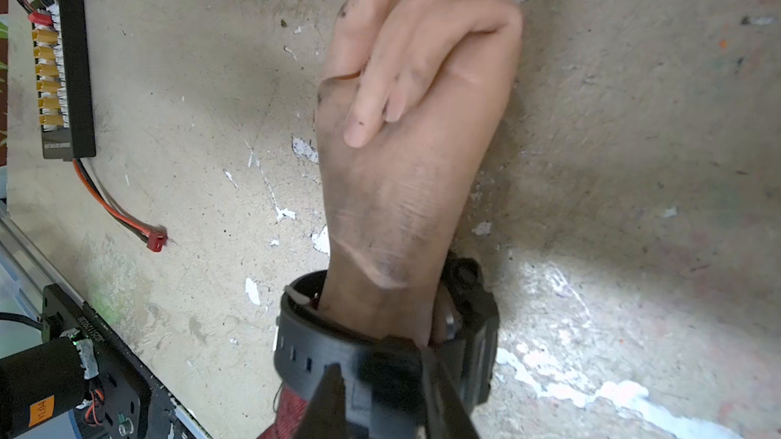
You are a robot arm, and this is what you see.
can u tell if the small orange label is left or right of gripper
Left, that's it.

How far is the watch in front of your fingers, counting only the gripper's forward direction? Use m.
I'd say 0.007 metres.

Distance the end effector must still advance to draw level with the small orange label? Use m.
Something like 0.129 metres.

